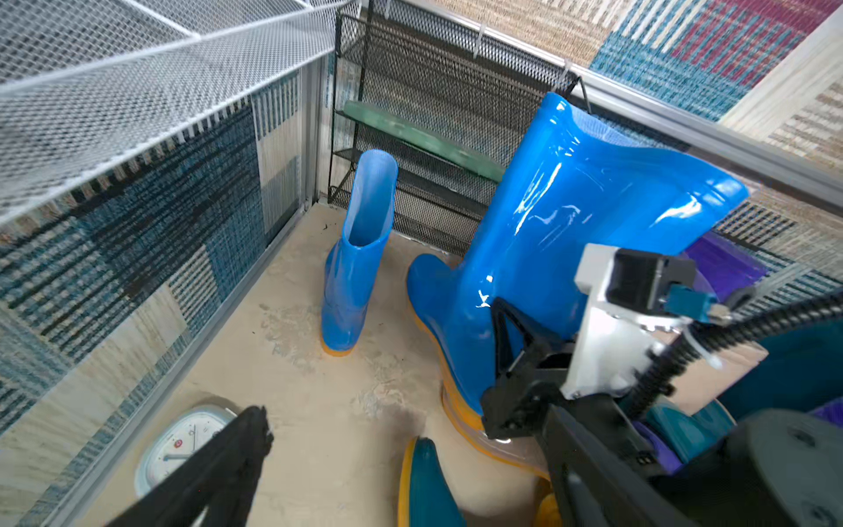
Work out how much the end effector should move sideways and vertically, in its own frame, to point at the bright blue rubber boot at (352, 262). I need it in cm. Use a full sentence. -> The alignment correction needed for the bright blue rubber boot at (352, 262) in the gripper frame is 5.2 centimeters left and 4.3 centimeters down.
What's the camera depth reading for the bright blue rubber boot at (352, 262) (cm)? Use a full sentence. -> The range from the camera to the bright blue rubber boot at (352, 262) is 28.0 centimeters.
